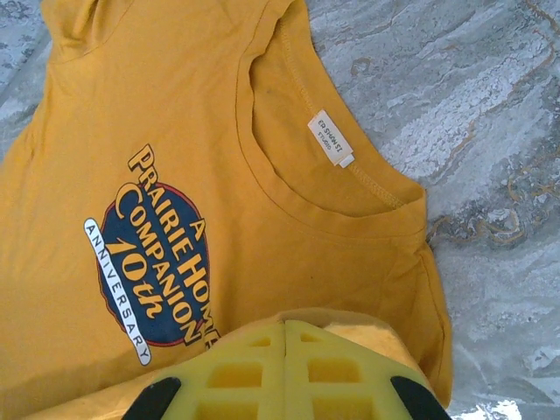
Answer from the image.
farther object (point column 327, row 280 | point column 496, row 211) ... point column 327, row 280
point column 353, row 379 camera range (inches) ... 3
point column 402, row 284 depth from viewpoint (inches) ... 9
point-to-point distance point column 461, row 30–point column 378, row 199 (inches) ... 5
